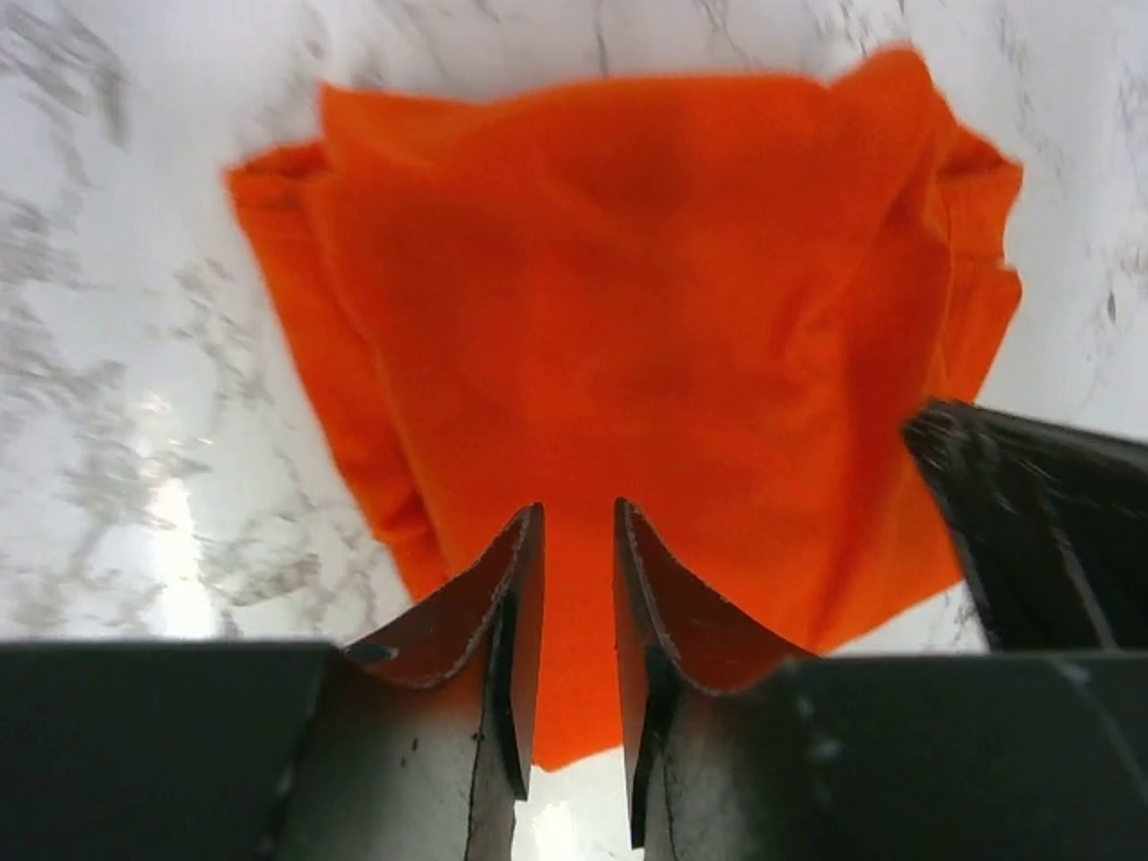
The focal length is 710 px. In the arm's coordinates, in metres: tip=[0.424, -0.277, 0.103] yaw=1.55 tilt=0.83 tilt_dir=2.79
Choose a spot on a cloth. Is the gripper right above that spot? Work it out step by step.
Cloth: at (684, 296)
Where the gripper would land: (514, 478)
Gap right in the picture ≈ 0.050 m
Gap up in the picture ≈ 0.051 m
Picture right, in the arm's axes = (cos(yaw), sin(yaw)) = (cos(1.55), sin(1.55)) = (0.021, 1.000)
Picture up, in the arm's axes = (-sin(yaw), cos(yaw)) = (-1.000, 0.021)
Move = gap right * picture right + gap up * picture up = 0.050 * (0.021, 1.000) + 0.051 * (-1.000, 0.021) = (-0.050, 0.051) m
Goal = tip + move = (0.424, -0.277) + (-0.050, 0.051) = (0.374, -0.226) m
Length of the move = sqrt((-0.050)^2 + 0.051^2) = 0.071 m
Lined up (within 0.02 m)? 0.071 >= 0.02, so no
